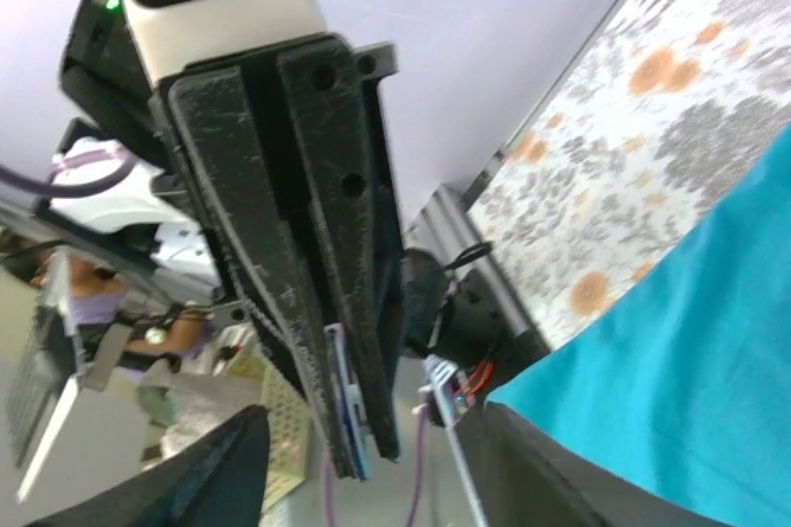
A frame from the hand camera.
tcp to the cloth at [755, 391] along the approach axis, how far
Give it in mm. About 123 mm.
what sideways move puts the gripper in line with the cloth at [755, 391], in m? Just about 0.228 m to the right.
